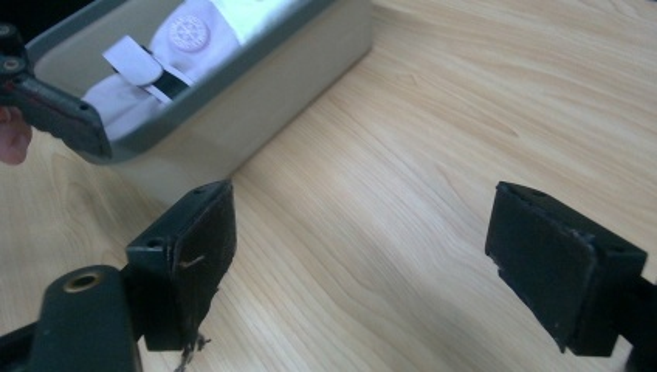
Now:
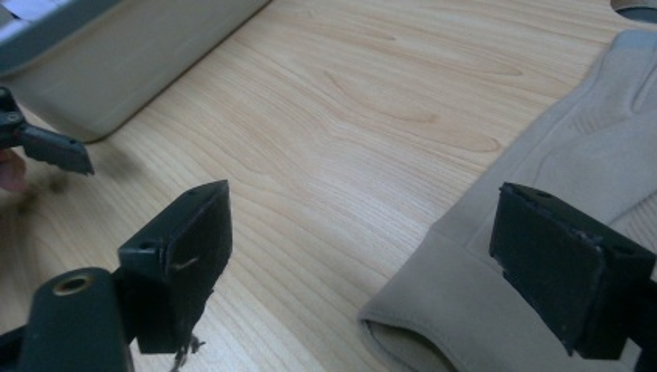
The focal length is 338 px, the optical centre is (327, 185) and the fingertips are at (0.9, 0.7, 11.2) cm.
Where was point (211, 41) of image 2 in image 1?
[305, 101]
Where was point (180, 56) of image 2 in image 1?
[276, 120]
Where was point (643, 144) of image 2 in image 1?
out of view
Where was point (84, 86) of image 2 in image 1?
[187, 164]
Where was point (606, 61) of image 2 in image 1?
out of view
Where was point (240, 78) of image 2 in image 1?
[340, 154]
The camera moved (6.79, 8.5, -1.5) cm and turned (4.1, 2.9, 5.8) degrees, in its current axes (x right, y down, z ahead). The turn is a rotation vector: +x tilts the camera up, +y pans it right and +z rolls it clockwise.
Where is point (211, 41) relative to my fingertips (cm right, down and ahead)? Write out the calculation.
In image 1: (305, 101)
Lens distortion: small
Corrected for the turn = (305, 101) rotated by (-4.1, -2.9, -5.8) degrees = (281, 129)
Parallax in y = 129 - 41 = 88 px
Pixels from centre = 129 - 185 = -56 px
Depth = (focal length · move down - pixels from centre · move ahead) / parallax = (338 · 8.5 - (-56) · (-1.5)) / 88 = (2873 - 84) / 88 = 2789 / 88 = 31.7 cm
Right of the camera ≈ -11.0 cm
Down from the camera ≈ -13.7 cm
Offset = (right, down, depth) - fingertips = (-11.0, -13.7, 31.7) - (0.9, 0.7, 11.2) = (-11.9, -14.4, 20.5) cm
Would the fingertips close on that exact spot? no
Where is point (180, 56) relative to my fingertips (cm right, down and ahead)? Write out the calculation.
In image 1: (276, 120)
Lens distortion: small
Corrected for the turn = (276, 120) rotated by (-4.1, -2.9, -5.8) degrees = (254, 151)
Parallax in y = 151 - 56 = 95 px
Pixels from centre = 151 - 185 = -34 px
Depth = (focal length · move down - pixels from centre · move ahead) / parallax = (338 · 8.5 - (-34) · (-1.5)) / 95 = (2873 - 51) / 95 = 2822 / 95 = 29.7 cm
Right of the camera ≈ -13.1 cm
Down from the camera ≈ -11.4 cm
Offset = (right, down, depth) - fingertips = (-13.1, -11.4, 29.7) - (0.9, 0.7, 11.2) = (-14.0, -12.1, 18.5) cm
Would the fingertips close on that exact spot? no
